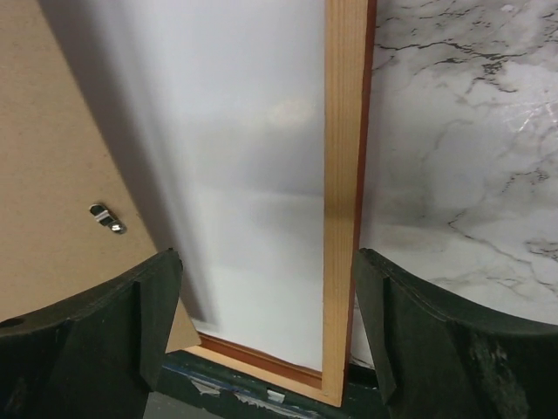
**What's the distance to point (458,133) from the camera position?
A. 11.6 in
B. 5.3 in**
B. 5.3 in

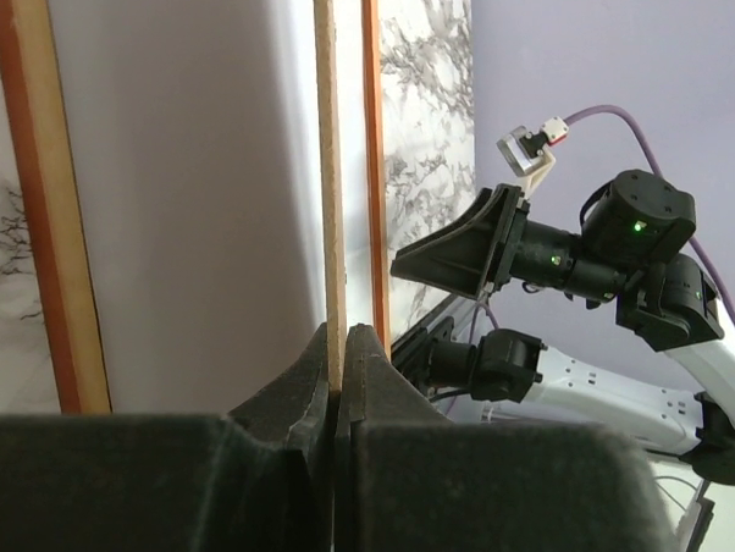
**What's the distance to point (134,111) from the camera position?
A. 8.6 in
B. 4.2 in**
A. 8.6 in

